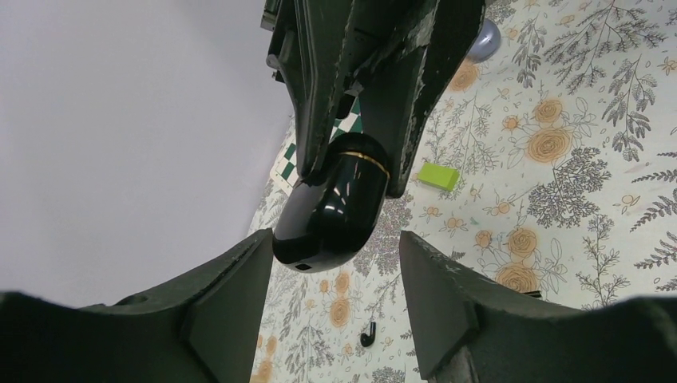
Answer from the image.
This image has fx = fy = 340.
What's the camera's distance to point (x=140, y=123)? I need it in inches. 25.0in
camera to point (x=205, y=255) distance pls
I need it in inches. 28.4in
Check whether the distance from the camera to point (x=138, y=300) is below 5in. Yes
